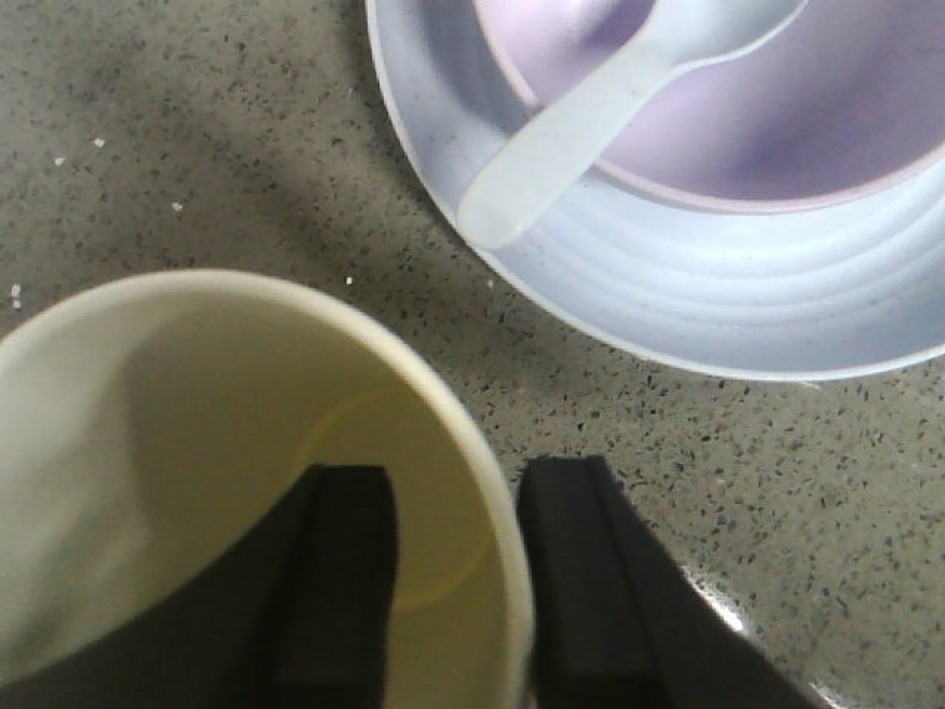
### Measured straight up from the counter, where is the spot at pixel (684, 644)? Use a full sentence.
The spot at pixel (684, 644) is 15.7 cm above the counter.

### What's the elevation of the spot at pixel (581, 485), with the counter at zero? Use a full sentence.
The spot at pixel (581, 485) is 12.9 cm above the counter.

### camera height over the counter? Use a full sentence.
The camera is 23.0 cm above the counter.

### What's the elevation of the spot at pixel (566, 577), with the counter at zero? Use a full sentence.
Measured up from the counter, the spot at pixel (566, 577) is at 14.3 cm.

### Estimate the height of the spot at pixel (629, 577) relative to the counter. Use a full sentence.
The spot at pixel (629, 577) is 14.4 cm above the counter.

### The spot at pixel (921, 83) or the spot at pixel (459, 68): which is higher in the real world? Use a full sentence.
Of the spot at pixel (921, 83) and the spot at pixel (459, 68), the spot at pixel (921, 83) is higher.

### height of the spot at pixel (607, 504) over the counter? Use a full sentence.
Measured up from the counter, the spot at pixel (607, 504) is at 13.3 cm.

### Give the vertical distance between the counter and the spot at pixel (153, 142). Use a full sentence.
The spot at pixel (153, 142) is 0.0 cm above the counter.

